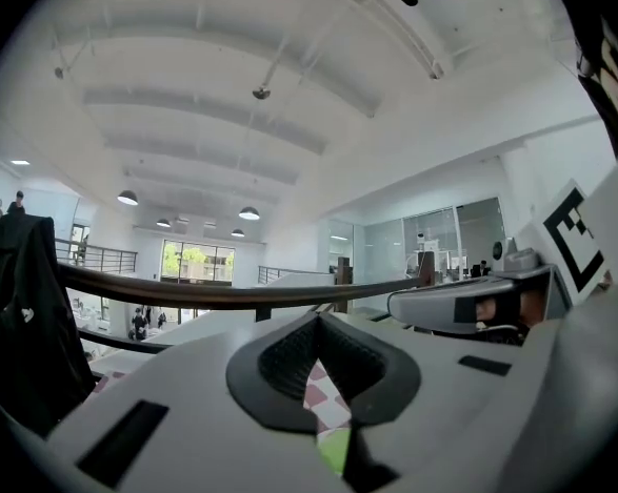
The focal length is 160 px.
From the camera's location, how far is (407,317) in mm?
102

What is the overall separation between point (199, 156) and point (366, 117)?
4095mm

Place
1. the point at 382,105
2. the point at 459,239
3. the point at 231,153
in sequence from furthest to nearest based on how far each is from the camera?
the point at 231,153 > the point at 459,239 > the point at 382,105

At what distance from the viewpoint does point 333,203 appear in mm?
2950

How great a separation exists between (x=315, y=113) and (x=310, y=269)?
3290 millimetres

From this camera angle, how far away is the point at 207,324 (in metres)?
1.678

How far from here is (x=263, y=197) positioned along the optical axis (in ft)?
17.126

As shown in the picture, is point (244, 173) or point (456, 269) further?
point (244, 173)

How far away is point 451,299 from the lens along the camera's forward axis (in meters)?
0.076

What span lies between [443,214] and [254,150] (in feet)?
15.262

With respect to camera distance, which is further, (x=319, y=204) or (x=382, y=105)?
(x=319, y=204)

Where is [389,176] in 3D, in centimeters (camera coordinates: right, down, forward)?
(109.4, -96.4, 190.7)

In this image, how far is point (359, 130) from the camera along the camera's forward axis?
2.357m

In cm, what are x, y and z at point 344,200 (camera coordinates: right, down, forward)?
(62.4, -81.1, 266.3)

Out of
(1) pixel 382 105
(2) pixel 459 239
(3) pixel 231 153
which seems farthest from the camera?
(3) pixel 231 153

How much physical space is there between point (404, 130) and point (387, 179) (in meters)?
0.738

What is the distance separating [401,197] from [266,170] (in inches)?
139.89

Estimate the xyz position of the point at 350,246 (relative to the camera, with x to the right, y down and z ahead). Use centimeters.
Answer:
(117.2, 0.6, 445.0)

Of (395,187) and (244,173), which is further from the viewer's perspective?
(244,173)

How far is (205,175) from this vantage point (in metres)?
4.049

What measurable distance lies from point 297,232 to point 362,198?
227.2 cm

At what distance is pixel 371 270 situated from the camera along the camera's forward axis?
4336 millimetres

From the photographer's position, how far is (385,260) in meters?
3.963
